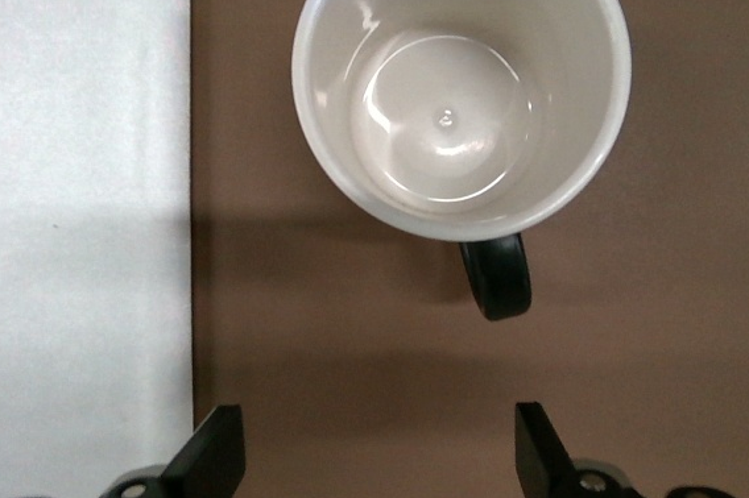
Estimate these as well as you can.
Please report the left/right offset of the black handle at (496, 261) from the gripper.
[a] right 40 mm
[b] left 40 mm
a
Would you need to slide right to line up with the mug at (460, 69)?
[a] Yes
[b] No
a
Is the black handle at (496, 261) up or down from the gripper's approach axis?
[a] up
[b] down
a
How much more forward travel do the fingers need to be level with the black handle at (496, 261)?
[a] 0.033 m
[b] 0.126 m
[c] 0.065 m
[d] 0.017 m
d
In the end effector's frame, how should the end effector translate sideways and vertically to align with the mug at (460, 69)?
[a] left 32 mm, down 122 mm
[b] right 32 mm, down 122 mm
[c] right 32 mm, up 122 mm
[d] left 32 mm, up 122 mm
c
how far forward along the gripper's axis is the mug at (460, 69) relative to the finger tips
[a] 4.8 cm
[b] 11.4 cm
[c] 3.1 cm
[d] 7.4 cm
d
